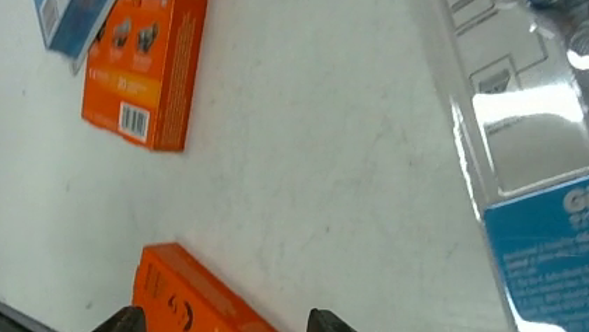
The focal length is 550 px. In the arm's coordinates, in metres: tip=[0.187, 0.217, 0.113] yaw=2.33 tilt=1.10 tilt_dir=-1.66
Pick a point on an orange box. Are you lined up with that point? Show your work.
Orange box: pixel (143, 53)
Going straight down, the gripper lands at: (441, 265)
Gap right in the image ~ -0.185 m
Gap up in the image ~ 0.105 m
Image right, in the arm's axes = (cos(yaw), sin(yaw)) = (cos(2.33), sin(2.33)) = (-0.688, 0.725)
Image up, in the arm's axes = (-sin(yaw), cos(yaw)) = (-0.725, -0.688)
Move = gap right * image right + gap up * image up = -0.185 * (-0.688, 0.725) + 0.105 * (-0.725, -0.688) = (0.051, -0.206) m
New position = tip + move = (0.187, 0.217) + (0.051, -0.206) = (0.238, 0.011) m
Distance to move = sqrt(0.051**2 + (-0.206)**2) = 0.212 m
Lined up (within 0.02 m)? 0.212 >= 0.02, so no
